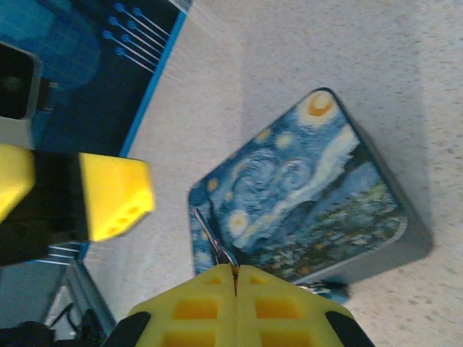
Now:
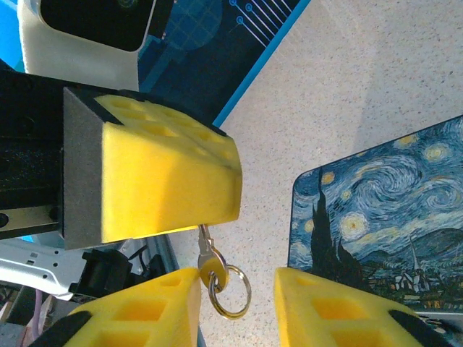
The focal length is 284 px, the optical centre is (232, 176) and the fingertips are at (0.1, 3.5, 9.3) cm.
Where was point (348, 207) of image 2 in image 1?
[232, 206]
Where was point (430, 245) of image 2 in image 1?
[293, 221]
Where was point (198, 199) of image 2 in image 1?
out of view
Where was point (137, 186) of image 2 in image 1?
out of view
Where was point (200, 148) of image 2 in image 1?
out of view
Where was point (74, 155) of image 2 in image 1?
out of view
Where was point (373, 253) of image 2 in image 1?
[257, 242]
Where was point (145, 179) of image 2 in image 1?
out of view
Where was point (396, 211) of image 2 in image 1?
[266, 199]
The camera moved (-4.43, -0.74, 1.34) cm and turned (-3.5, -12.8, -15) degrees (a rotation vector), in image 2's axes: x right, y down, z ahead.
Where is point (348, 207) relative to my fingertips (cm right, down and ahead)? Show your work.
In image 1: (232, 206)
Lens distortion: small
With the camera's turn undone = (232, 206) rotated by (3.5, 12.8, 15) degrees = (290, 197)
Shift in x = 290 − 348 = -58 px
Pixels from centre = 290 − 232 = 58 px
Depth = (focal length × move right − pixels from centre × move ahead) ÷ shift = (284 × (-4.43) − 58 × 1.34) ÷ (-58) = (-1258.12 − 77.72) ÷ (-58) = -1335.84 ÷ (-58) = 23.0 cm
Right of the camera = (x − centre x) × depth ÷ focal length = (348 − 232) × 23.0 ÷ 284 = 9.4 cm
Down from the camera = (y − centre y) × depth ÷ focal length = (207 − 176) × 23.0 ÷ 284 = 2.5 cm
From the fingertips = (right, down, depth) − fingertips = (9.4, 2.5, 23.0) − (0.1, 3.5, 9.3) = (9.3, -1.0, 13.7) cm
Between the fingers? no
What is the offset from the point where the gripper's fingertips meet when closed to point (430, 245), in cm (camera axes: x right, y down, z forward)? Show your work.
In image 1: (293, 221)
Lens distortion: small
With the camera's turn undone = (293, 221) rotated by (3.5, 12.8, 15) degrees = (349, 230)
Shift in x = 349 − 430 = -81 px
Pixels from centre = 349 − 232 = 117 px
Depth = (focal length × move right − pixels from centre × move ahead) ÷ shift = (284 × (-4.43) − 117 × 1.34) ÷ (-81) = (-1258.12 − 156.78) ÷ (-81) = -1414.9 ÷ (-81) = 17.5 cm
Right of the camera = (x − centre x) × depth ÷ focal length = (430 − 232) × 17.5 ÷ 284 = 12.2 cm
Down from the camera = (y − centre y) × depth ÷ focal length = (245 − 176) × 17.5 ÷ 284 = 4.3 cm
From the fingertips = (right, down, depth) − fingertips = (12.2, 4.3, 17.5) − (0.1, 3.5, 9.3) = (12.1, 0.8, 8.2) cm
Between the fingers? no
